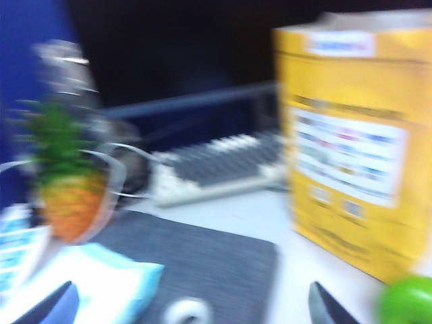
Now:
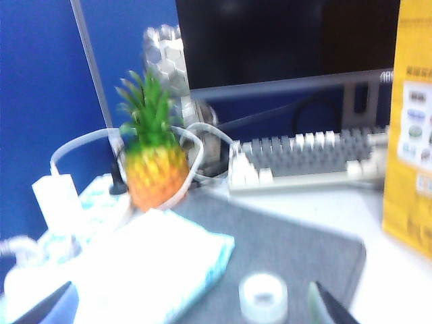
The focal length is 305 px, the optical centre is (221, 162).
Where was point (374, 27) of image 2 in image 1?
[272, 44]
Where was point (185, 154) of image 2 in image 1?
[105, 177]
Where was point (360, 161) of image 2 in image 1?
[272, 164]
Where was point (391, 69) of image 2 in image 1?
hidden
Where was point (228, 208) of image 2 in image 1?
[155, 228]
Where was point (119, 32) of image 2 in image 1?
[15, 49]
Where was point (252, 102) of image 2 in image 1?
[171, 113]
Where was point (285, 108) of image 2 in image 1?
[204, 115]
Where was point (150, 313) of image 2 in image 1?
out of view
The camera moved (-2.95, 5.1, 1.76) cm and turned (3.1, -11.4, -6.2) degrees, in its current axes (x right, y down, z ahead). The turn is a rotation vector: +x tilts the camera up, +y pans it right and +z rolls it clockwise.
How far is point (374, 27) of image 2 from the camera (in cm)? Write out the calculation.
In image 1: (272, 44)
Lens distortion: small
Without the rotation = (272, 44) rotated by (-3.1, 11.4, 6.2) degrees = (348, 66)
Parallax in y = 66 - 27 = 39 px
Pixels from centre = 66 - 162 = -96 px
Depth = (focal length × move down - pixels from centre × move ahead) / parallax = (305 × 5.1 - (-96) × 1.76) / 39 = (1555.5 - (-168.96)) / 39 = 1724.46 / 39 = 44.2 cm
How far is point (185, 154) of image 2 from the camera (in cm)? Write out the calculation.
In image 1: (105, 177)
Lens distortion: small
Without the rotation = (105, 177) rotated by (-3.1, 11.4, 6.2) degrees = (168, 184)
Parallax in y = 184 - 154 = 30 px
Pixels from centre = 184 - 162 = 22 px
Depth = (focal length × move down - pixels from centre × move ahead) / parallax = (305 × 5.1 - 22 × 1.76) / 30 = (1555.5 - 38.72) / 30 = 1516.78 / 30 = 50.6 cm
